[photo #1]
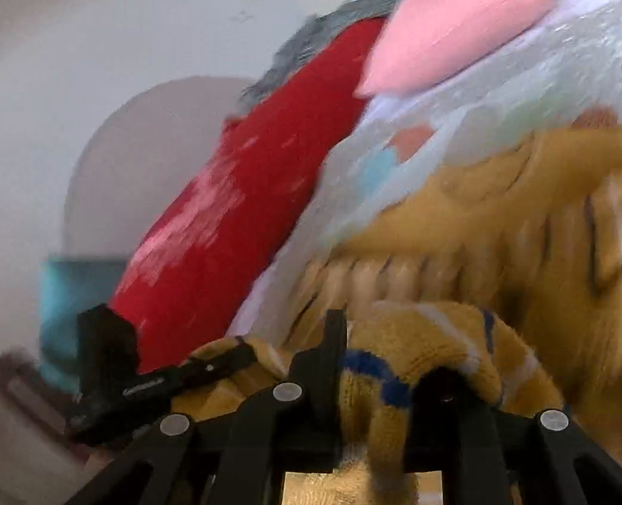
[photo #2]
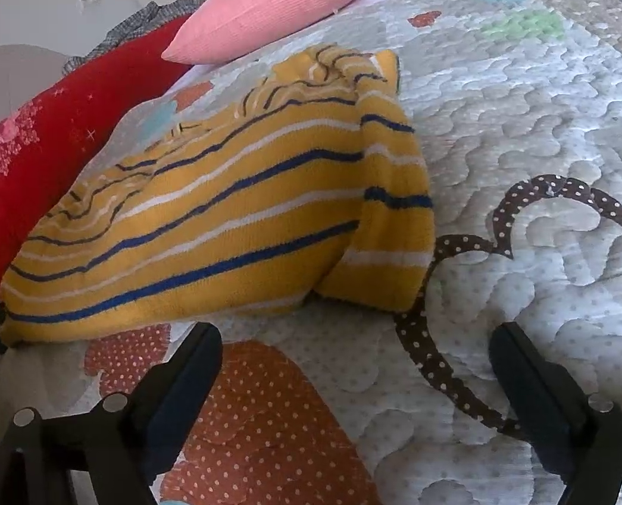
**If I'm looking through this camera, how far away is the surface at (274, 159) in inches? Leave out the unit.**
6.0

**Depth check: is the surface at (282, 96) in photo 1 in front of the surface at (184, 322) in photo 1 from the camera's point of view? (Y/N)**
N.

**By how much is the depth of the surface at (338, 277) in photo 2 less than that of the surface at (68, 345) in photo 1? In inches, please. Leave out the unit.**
22.8

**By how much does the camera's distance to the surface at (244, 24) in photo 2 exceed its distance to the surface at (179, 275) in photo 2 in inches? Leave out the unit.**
15.8

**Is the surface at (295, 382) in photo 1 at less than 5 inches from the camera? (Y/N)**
Y.

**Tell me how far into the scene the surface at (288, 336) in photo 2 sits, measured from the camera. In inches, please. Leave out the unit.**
5.7

